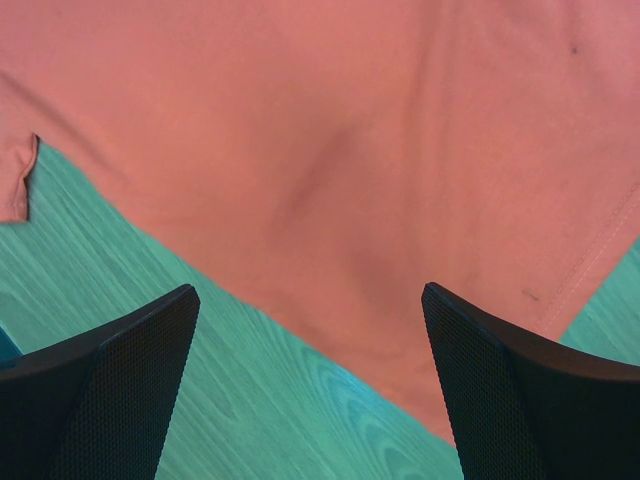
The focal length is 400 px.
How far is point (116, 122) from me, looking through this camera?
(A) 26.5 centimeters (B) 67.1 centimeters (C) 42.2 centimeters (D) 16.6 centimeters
A
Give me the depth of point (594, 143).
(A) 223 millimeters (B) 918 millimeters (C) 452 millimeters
A
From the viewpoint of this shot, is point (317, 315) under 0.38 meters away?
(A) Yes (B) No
A
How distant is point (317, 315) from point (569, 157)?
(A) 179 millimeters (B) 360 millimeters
A
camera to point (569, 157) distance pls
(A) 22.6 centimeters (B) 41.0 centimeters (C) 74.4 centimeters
A
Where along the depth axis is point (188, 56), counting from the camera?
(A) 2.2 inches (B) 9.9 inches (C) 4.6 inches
B
